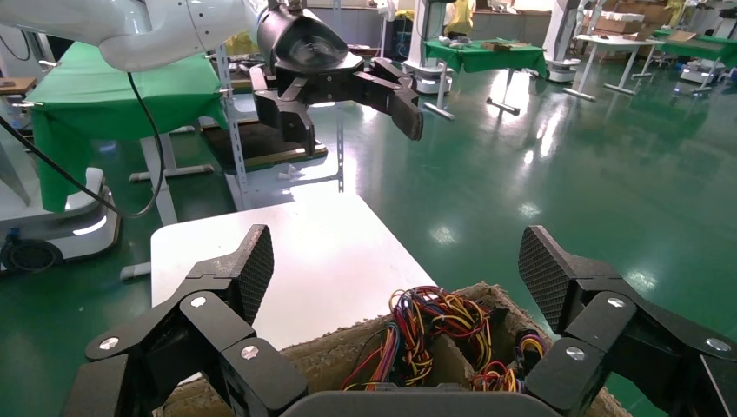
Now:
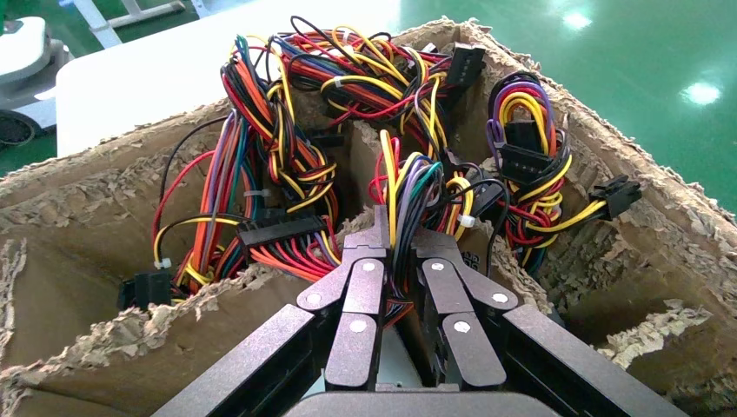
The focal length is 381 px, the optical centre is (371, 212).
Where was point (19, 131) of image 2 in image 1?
[42, 259]
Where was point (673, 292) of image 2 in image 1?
out of view
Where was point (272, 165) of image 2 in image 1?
[410, 357]
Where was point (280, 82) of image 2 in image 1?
[417, 316]
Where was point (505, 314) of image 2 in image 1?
on the gripper
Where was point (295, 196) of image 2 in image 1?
[412, 373]
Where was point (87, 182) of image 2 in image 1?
[312, 356]
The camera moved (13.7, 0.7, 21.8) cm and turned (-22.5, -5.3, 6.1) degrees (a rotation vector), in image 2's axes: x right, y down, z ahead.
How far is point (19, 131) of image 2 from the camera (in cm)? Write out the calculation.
Same point in image 1: (42, 259)
Lens distortion: small
Corrected for the turn = (42, 259) rotated by (22.5, 5.3, -6.1) degrees = (94, 141)
Parallax in x = 94 - 19 = 75 px
Pixels from centre = 94 - 371 = -277 px
Depth = (focal length * move right - pixels from centre * move ahead) / parallax = (381 * 13.7 - (-277) * 21.8) / 75 = (5219.7 - (-6038.6)) / 75 = 11258.3 / 75 = 150.1 cm
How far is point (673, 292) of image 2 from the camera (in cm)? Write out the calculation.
Same point in image 1: out of view, so can't triangulate
Estimated depth: about 15.8 cm
